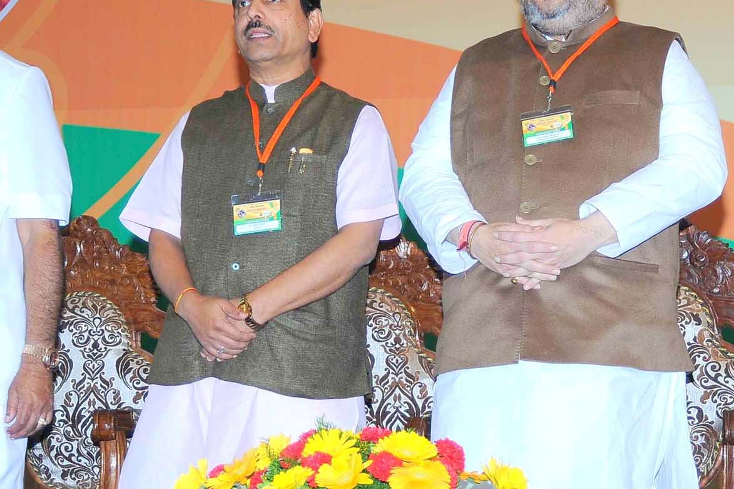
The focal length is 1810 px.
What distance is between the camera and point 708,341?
4.65 meters

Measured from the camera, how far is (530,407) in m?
3.59

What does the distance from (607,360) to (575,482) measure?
25 centimetres

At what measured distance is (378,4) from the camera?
21.2ft

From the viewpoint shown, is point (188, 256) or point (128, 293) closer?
point (188, 256)

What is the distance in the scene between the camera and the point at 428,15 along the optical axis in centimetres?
641

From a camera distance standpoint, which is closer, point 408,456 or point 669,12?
point 408,456

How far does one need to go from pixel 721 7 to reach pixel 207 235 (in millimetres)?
2668

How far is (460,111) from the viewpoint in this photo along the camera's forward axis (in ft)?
12.8

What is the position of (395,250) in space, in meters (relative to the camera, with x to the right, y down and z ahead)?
(0.08, 0.02, 5.32)

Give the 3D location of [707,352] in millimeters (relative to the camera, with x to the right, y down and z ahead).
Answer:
(881, 279, 4634)

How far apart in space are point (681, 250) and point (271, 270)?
4.66 feet

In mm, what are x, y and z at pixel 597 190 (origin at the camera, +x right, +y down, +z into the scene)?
(470, -110, 3672)

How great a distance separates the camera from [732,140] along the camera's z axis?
19.8 feet

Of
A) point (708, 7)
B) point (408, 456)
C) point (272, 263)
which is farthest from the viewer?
point (708, 7)

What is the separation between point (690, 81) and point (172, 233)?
4.00 feet

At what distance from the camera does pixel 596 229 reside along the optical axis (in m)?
3.55

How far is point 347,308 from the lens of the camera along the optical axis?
157 inches

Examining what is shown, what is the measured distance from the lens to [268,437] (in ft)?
12.5

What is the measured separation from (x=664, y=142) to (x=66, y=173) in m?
1.35

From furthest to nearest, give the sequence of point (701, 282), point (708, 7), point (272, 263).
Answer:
point (708, 7) > point (701, 282) > point (272, 263)

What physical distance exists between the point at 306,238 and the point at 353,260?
118 millimetres
